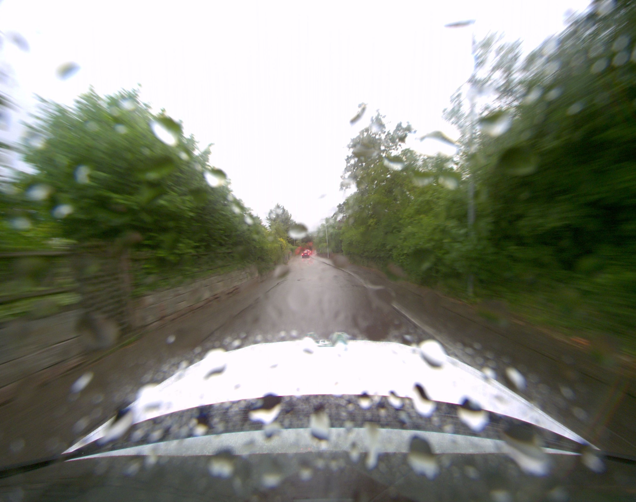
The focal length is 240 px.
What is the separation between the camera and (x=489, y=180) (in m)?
4.08

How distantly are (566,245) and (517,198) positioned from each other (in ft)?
4.86

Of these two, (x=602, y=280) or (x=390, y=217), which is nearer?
(x=602, y=280)

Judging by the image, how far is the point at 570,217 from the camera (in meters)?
3.24

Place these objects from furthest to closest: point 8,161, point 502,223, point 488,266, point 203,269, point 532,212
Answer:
point 203,269, point 488,266, point 502,223, point 532,212, point 8,161

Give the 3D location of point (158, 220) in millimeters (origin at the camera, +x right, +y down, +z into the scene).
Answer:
(-3399, -601, 4939)

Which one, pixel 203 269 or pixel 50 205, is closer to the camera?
pixel 50 205

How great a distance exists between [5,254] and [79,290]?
0.95 meters

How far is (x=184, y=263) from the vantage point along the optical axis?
20.0 ft

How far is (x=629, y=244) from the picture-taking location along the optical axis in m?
2.84

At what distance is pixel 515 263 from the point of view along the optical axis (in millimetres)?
4582

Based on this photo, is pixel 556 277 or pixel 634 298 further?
pixel 556 277

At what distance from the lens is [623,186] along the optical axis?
8.22ft

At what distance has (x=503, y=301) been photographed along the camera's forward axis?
4710mm

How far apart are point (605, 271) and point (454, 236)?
2.64 meters

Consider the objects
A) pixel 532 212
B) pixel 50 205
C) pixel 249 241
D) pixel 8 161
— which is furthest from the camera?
pixel 249 241

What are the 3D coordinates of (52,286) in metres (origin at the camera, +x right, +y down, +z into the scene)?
(-3.47, 0.47, 3.06)

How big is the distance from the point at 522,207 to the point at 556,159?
838 mm

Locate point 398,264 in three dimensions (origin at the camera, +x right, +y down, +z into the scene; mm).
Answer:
(3094, 578, 9653)

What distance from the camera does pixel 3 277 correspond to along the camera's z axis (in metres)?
2.67

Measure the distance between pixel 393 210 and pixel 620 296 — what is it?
959 cm

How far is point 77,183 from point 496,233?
8412mm

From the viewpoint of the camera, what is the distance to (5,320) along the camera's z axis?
2.51 meters
